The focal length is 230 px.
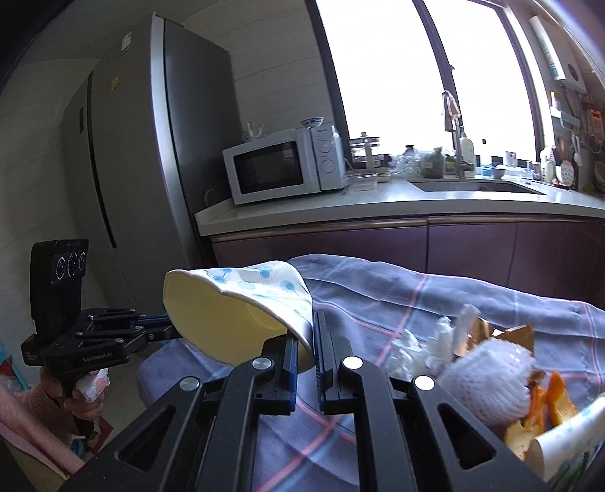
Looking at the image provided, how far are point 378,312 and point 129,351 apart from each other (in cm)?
30.9

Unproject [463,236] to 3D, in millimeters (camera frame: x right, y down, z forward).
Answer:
(469, -78, 568)

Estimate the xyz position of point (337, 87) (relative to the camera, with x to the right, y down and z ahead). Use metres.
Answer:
(0.177, -0.950, 0.995)

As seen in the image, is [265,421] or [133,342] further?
[265,421]

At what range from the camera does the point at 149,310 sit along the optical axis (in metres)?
0.92

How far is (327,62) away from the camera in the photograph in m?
0.92

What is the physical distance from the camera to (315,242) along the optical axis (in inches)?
27.09

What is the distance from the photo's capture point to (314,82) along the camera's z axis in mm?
927

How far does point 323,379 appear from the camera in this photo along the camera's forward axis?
7.1cm

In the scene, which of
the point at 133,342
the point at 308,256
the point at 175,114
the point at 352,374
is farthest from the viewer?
the point at 175,114

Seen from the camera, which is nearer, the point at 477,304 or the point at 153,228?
the point at 477,304

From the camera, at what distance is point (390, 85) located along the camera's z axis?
934 millimetres

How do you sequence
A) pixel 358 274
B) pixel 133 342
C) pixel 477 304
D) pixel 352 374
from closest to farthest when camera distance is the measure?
pixel 352 374
pixel 133 342
pixel 477 304
pixel 358 274

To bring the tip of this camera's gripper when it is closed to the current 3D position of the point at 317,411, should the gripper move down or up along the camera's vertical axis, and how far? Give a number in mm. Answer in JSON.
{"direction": "down", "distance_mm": 113}

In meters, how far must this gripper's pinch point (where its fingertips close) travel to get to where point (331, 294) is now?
0.25

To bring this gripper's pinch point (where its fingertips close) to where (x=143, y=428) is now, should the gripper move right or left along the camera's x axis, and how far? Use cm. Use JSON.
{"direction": "left", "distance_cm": 4.4}

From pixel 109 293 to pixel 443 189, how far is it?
184.9cm

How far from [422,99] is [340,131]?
52.1 centimetres

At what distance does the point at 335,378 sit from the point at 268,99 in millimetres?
1315

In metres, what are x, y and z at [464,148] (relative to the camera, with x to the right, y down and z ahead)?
(0.780, -0.554, 0.832)

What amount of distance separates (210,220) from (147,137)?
1.299 feet

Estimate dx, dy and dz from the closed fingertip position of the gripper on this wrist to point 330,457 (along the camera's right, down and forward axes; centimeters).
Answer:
(2.2, 13.5, 2.2)

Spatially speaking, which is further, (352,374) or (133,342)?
(133,342)

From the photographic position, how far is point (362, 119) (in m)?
1.06

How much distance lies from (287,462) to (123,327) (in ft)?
0.64

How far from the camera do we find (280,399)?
0.06 meters

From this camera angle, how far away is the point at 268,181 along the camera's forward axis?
2.785 feet
